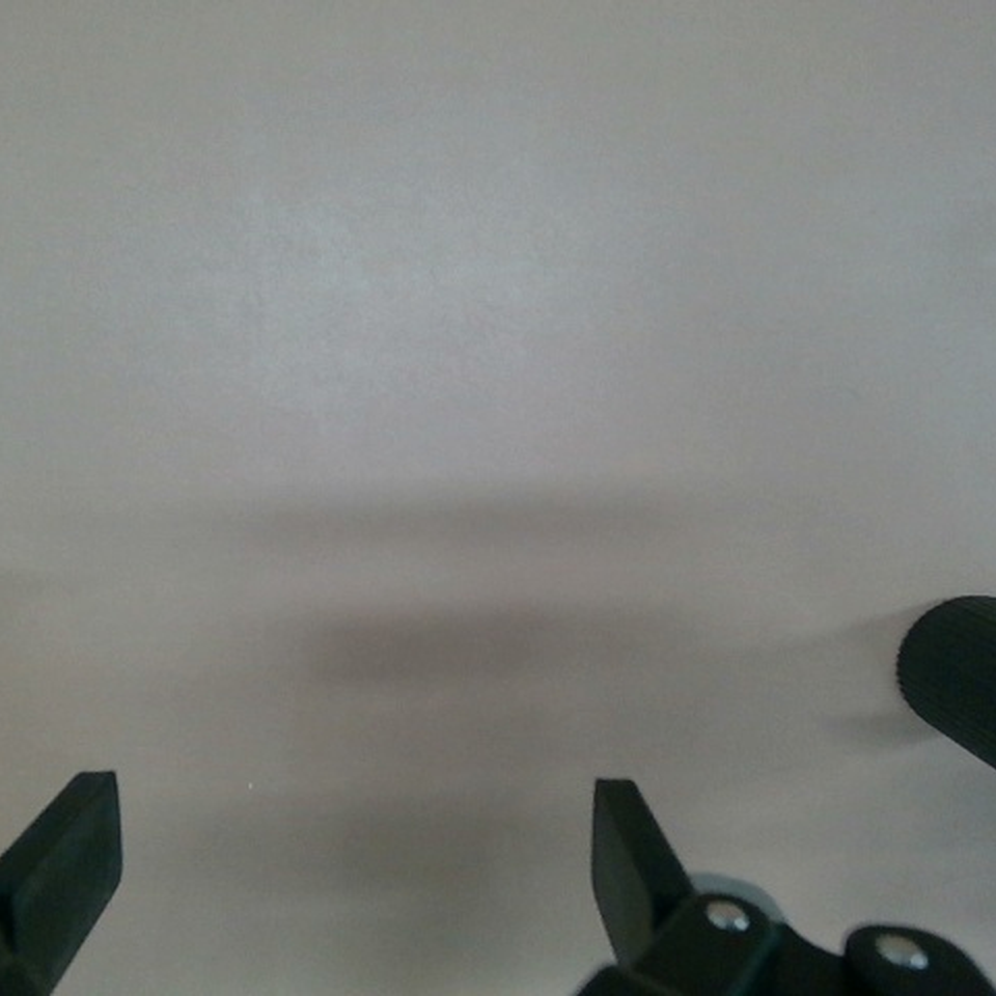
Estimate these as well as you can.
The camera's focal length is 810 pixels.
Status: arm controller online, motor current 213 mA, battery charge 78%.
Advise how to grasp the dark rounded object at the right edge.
Grip it gently across its sides.
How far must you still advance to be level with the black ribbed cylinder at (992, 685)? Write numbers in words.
eleven inches
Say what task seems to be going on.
No clear task is visible; the open gripper is just over a mostly bare pale surface.
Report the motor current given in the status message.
The motor current is 213 mA.
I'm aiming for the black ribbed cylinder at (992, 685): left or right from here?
right
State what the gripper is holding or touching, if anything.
The gripper's jaws are open and hold nothing.
